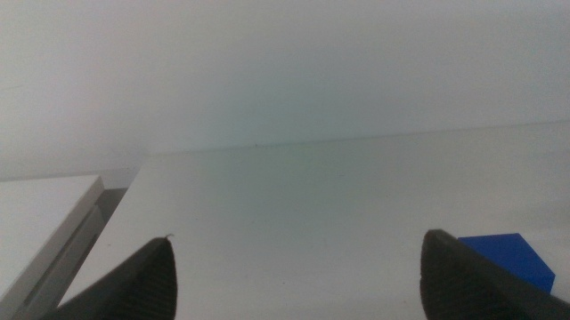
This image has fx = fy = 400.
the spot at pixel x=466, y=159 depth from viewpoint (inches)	21.6
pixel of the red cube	red cube not found
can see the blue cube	yes
